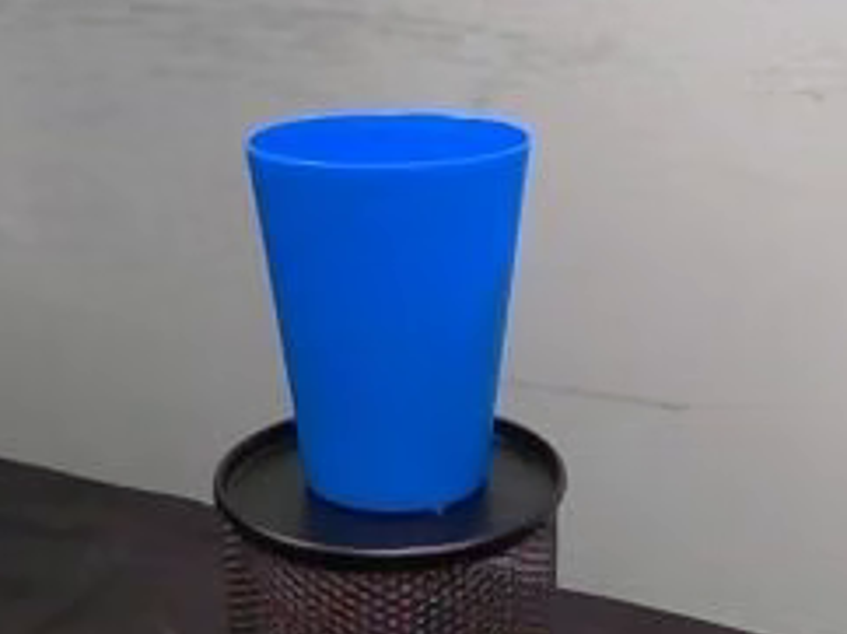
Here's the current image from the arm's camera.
1. Before I do anything, I need to know how wide the blue cup at (390, 208) is.
about 5 centimeters
2. The blue cup at (390, 208) — how long is it?
about 10 centimeters
